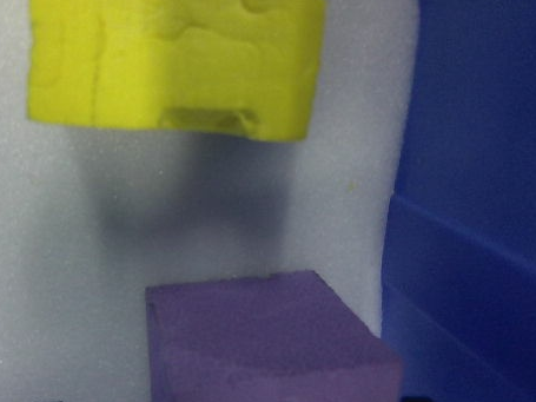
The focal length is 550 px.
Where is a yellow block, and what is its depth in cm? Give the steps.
Pixel: (165, 31)
Edge pixels: (33, 32), (320, 37)
Size in the image = √((320 − 33)² + (37 − 32)²) = 287 px
Physical size ≈ 5.7 cm
Distance = focal length × physical size / size in the image = 550 × 5.7 / 287 = 10.9 cm
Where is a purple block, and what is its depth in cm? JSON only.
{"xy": [275, 388], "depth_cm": 13.3}
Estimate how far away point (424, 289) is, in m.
0.172
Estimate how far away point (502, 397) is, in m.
0.141
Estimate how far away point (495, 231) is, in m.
0.141
